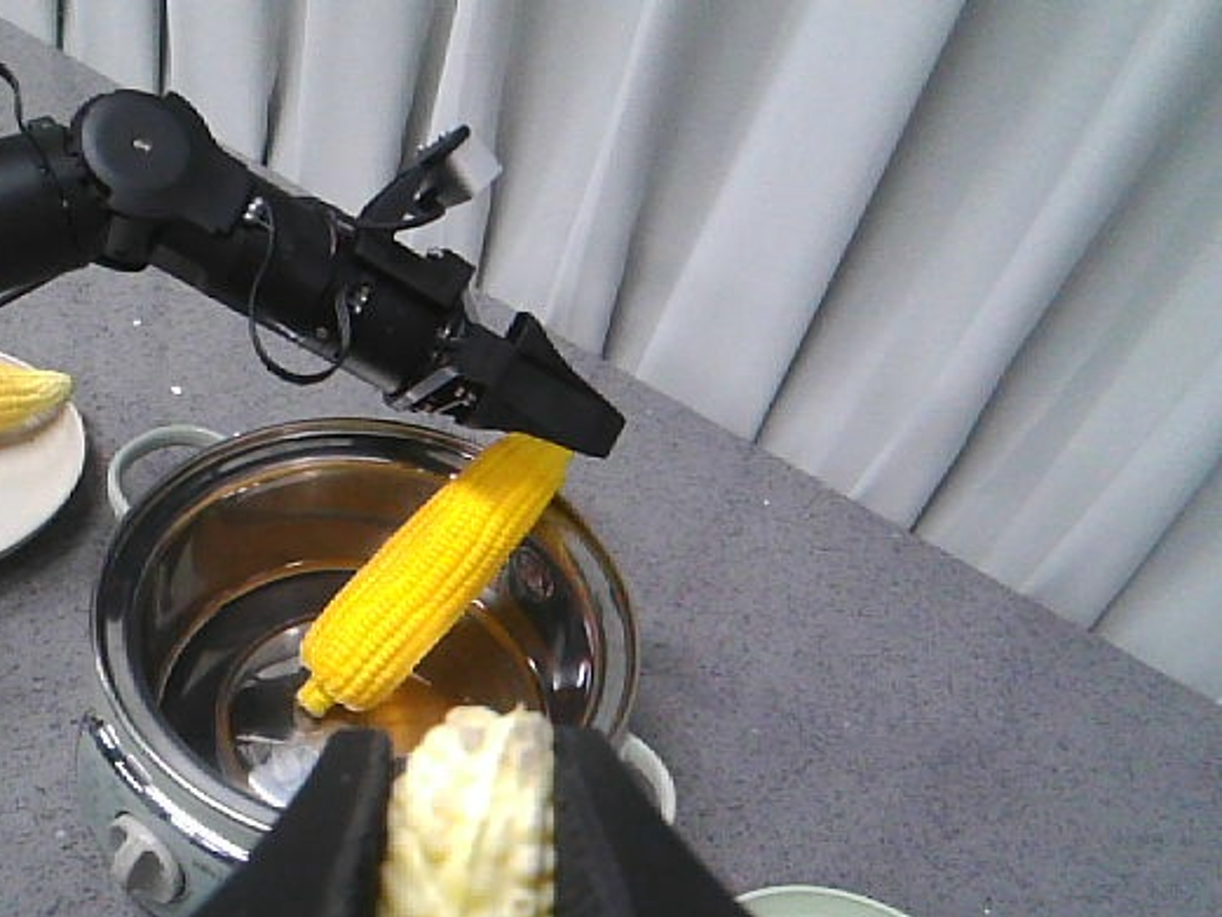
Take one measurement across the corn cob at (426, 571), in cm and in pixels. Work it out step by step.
Actual size ≈ 4.8 cm
Opposite edges: (389, 538), (467, 606)
Size in the image = √((467 − 389)² + (606 − 538)²) = 103 px
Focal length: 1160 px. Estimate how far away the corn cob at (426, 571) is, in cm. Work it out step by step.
Depth = focal length × actual size ÷ size in the image = 1160 × 4.8 ÷ 103 = 54.1 cm
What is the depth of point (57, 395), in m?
0.689
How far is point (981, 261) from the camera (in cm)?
69.6
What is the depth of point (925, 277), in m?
0.728
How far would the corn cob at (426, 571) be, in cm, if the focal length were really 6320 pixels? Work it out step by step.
Depth = focal length × actual size ÷ size in the image = 6320 × 4.8 ÷ 103 = 294.5 cm
